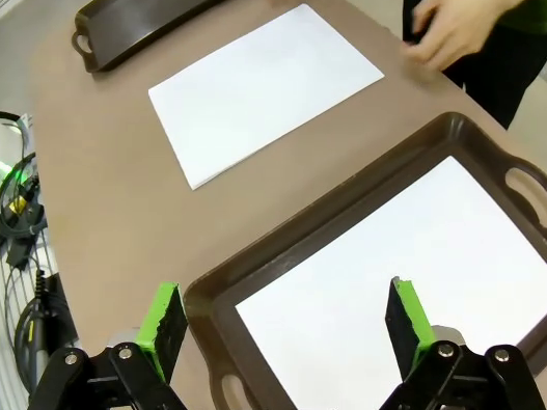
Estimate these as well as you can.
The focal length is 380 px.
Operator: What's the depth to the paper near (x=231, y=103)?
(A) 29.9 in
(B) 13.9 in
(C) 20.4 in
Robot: C
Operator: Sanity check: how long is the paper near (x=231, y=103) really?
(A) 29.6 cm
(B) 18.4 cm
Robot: A
